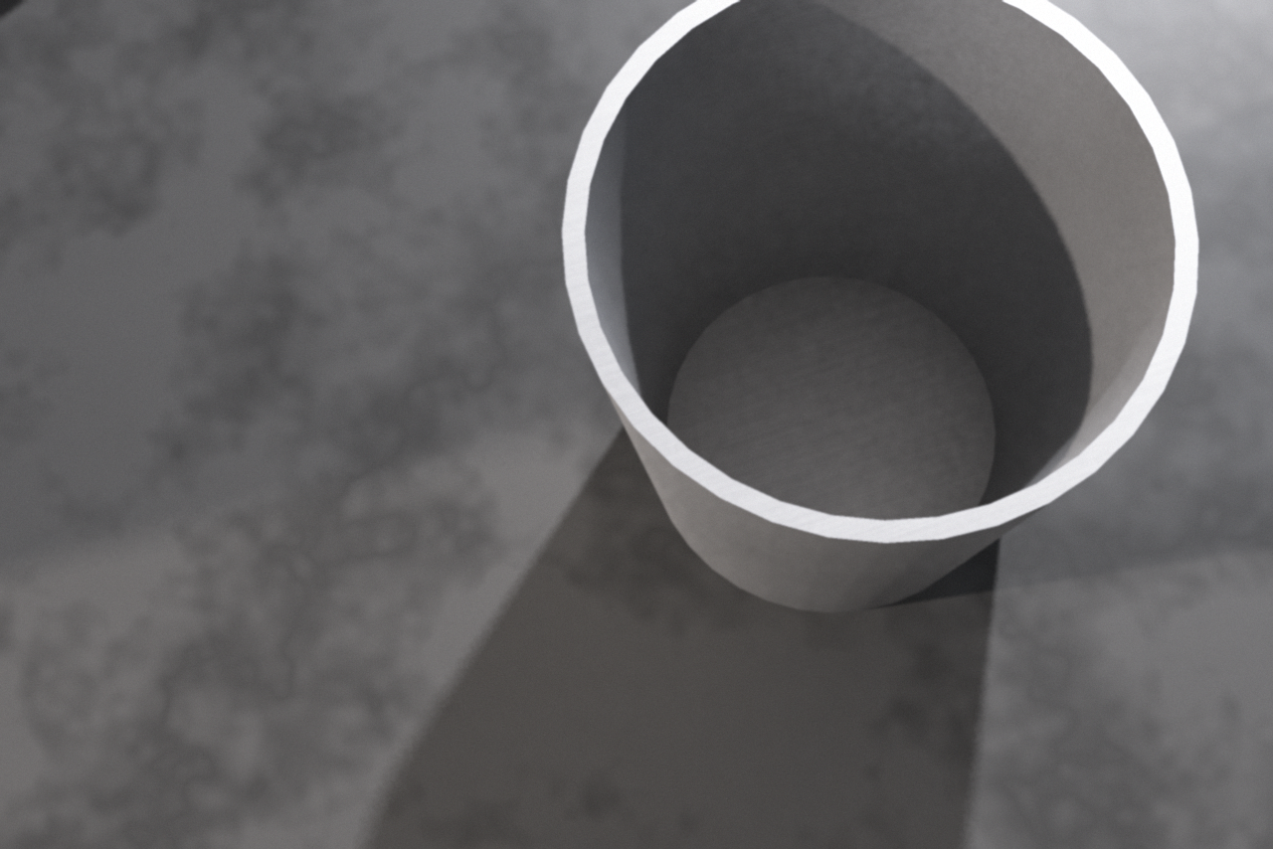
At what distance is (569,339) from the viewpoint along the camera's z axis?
45.2 centimetres

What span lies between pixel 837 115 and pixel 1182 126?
0.09m

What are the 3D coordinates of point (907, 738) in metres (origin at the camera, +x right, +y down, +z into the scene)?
(0.044, 0.051, 0.432)

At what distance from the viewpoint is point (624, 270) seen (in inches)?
15.54

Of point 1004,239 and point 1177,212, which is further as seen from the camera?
point 1004,239

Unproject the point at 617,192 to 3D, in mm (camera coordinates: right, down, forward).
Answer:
(-3, -33, 381)

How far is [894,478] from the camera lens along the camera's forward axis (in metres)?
0.44

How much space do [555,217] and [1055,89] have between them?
10.7cm

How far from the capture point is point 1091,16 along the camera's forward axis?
0.47 meters

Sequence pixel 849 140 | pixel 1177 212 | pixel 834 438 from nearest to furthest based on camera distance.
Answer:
pixel 1177 212, pixel 849 140, pixel 834 438

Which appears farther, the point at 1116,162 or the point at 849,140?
the point at 849,140

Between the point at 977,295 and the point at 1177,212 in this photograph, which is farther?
the point at 977,295

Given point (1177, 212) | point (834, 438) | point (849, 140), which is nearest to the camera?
point (1177, 212)

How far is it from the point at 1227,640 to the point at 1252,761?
2.0 centimetres

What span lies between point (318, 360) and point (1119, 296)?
14.0 centimetres

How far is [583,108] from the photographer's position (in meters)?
0.47

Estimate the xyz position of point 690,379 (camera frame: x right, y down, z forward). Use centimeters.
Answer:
(0.9, -0.8, 44.6)

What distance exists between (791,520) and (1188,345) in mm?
129

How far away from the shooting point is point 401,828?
1.398 feet

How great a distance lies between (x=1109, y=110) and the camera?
1.229ft

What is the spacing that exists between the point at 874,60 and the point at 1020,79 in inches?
0.88

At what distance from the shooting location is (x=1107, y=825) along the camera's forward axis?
1.402 feet

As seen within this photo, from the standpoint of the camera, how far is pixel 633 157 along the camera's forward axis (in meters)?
0.38
